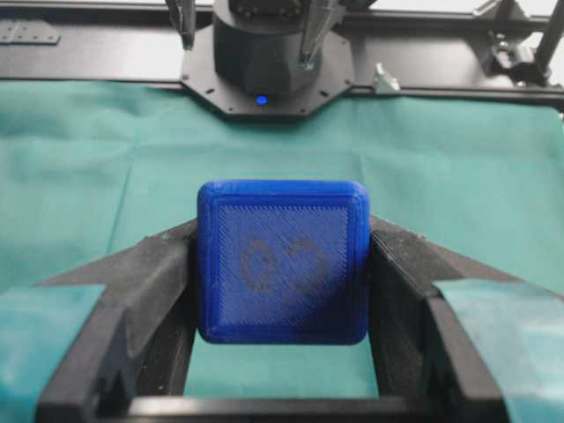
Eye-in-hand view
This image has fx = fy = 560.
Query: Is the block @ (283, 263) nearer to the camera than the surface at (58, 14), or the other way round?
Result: Closer: the block @ (283, 263)
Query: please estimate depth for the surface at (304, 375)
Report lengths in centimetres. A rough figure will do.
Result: Approximately 43 centimetres.
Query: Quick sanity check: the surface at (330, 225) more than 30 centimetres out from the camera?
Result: No
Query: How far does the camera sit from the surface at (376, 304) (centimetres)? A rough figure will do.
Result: The camera is 14 centimetres from the surface at (376, 304).
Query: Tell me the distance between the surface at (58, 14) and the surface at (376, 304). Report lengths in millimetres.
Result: Around 740 millimetres.
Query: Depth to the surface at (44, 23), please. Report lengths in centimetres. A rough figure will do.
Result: I'd estimate 74 centimetres.
